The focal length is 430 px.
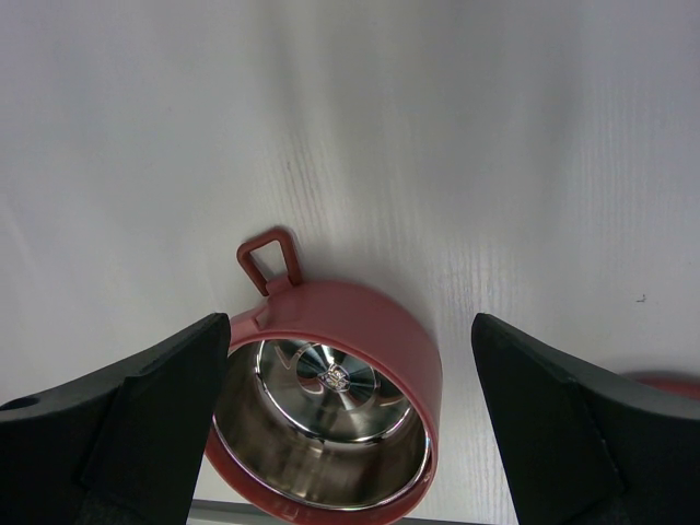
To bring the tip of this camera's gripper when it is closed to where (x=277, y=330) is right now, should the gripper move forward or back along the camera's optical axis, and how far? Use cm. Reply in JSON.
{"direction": "forward", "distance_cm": 6.7}

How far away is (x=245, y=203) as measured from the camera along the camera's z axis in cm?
26.5

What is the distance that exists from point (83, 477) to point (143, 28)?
248 mm

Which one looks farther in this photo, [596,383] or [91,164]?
[91,164]

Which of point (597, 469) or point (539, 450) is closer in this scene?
point (597, 469)

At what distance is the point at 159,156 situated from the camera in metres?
0.27

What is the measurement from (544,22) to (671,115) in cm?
7.3

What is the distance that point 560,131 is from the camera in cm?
21.0

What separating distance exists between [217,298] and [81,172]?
12.2 centimetres

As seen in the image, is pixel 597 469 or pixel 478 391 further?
pixel 478 391

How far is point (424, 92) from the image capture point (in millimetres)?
217

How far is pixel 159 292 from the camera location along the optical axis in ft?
1.01

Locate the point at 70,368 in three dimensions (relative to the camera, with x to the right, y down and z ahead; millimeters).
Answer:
(-243, 86, 362)

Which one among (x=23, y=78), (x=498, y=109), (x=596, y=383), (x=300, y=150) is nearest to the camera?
(x=596, y=383)

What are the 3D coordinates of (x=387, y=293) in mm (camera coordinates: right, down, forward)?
(21, 16, 266)

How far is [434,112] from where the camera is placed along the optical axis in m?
0.22

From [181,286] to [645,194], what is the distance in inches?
11.28

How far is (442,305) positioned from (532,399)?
161 mm

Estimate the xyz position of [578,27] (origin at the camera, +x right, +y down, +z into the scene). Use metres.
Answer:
(0.101, -0.108, 0.192)

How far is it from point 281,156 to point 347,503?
0.711 ft

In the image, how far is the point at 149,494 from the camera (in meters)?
0.09

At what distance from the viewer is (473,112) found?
21.5cm

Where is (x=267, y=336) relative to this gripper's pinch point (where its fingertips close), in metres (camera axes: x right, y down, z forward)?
(-0.042, 0.016, 0.068)

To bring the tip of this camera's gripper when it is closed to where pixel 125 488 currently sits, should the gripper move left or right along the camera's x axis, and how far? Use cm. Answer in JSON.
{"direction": "left", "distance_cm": 4.3}

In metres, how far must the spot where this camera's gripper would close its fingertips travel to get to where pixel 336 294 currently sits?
0.10

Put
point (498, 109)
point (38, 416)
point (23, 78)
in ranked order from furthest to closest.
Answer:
point (23, 78) > point (498, 109) > point (38, 416)

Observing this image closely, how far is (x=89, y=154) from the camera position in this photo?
0.907 feet
